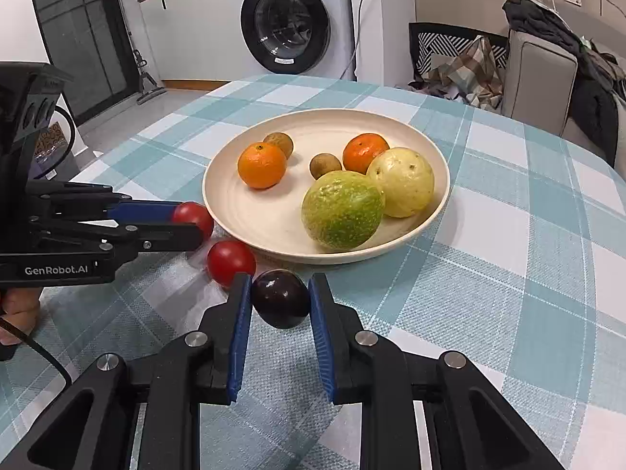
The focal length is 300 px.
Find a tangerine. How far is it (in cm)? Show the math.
Pixel: (263, 162)
Edges: (244, 182), (279, 148)
Span in pixels = sqrt((279 - 244)^2 + (182 - 148)^2) = 49 px
Physical span: about 3.9 cm
Depth = focal length * physical span / span in pixels = 300 * 3.9 / 49 = 23.9 cm
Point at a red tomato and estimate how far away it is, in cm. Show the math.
Pixel: (229, 257)
Edges: (209, 271), (251, 251)
Span in pixels = sqrt((251 - 209)^2 + (271 - 251)^2) = 47 px
Physical span: about 2.8 cm
Depth = focal length * physical span / span in pixels = 300 * 2.8 / 47 = 17.9 cm
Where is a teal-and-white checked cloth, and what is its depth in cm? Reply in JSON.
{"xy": [479, 277], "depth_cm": 15.6}
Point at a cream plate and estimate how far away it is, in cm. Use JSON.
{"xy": [263, 218], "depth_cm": 22.4}
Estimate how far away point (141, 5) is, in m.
1.706
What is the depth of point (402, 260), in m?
0.179
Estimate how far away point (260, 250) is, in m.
0.172
